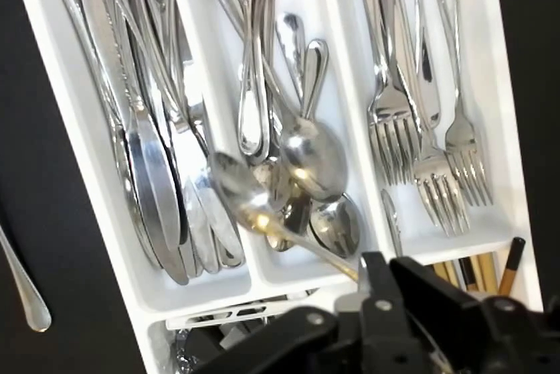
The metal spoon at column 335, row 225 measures 3.4 cm across.
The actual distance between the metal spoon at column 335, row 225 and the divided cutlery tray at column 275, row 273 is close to 5.6 cm.
